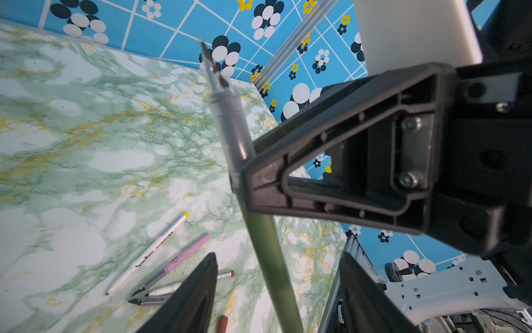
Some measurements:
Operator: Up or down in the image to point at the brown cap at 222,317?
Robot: down
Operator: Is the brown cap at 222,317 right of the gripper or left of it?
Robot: left
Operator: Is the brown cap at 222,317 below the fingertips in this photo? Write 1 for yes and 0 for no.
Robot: 1
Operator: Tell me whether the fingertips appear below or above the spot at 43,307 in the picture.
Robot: above
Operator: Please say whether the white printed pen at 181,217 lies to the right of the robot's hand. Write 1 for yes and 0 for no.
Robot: 0
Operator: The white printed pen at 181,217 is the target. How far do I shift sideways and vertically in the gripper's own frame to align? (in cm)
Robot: left 15.7, then down 14.0
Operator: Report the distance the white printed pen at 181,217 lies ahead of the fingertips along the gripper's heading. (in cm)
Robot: 17.4
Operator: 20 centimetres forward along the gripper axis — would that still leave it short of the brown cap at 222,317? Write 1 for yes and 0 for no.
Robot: 0
